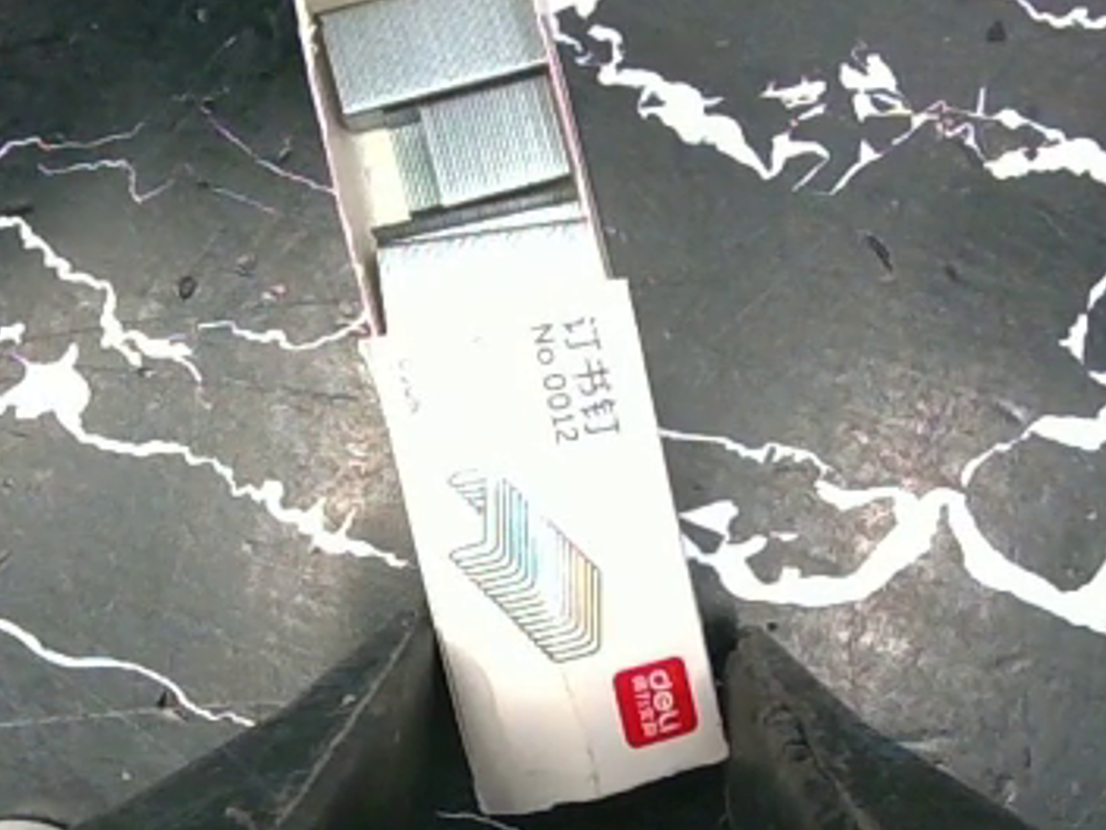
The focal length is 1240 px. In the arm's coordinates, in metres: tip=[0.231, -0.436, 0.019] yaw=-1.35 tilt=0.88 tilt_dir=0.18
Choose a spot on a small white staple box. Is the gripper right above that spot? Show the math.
Small white staple box: at (548, 561)
Going straight down, the gripper lands at: (577, 654)
Gap right in the image ≈ -0.005 m
Gap up in the image ≈ 0.011 m
Image right, in the arm's axes = (cos(yaw), sin(yaw)) = (cos(-1.35), sin(-1.35)) = (0.219, -0.976)
Image up, in the arm's axes = (-sin(yaw), cos(yaw)) = (0.976, 0.219)
Move = gap right × image right + gap up × image up = -0.005 × (0.219, -0.976) + 0.011 × (0.976, 0.219) = (0.010, 0.007) m
New position = tip + move = (0.231, -0.436) + (0.010, 0.007) = (0.241, -0.429) m
Length of the move = √(0.010² + 0.007²) = 0.012 m
Lined up (within 0.02 m)? 0.012 < 0.02, so yes
